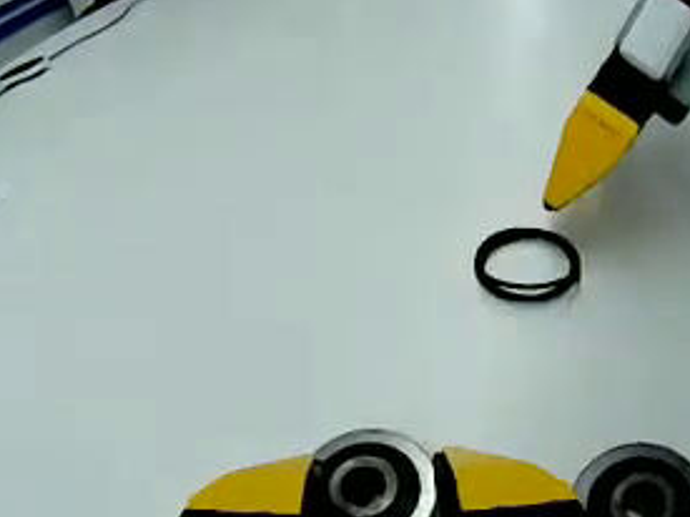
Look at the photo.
Q1. Find the depth of the wheel at (377, 500). Use a full sentence.
A1. The distance between the lens and the wheel at (377, 500) is 5.4 inches.

Q2. Say the depth of pixel (656, 515). Use a full sentence.
A2. The estimated depth of pixel (656, 515) from the camera is 4.4 inches.

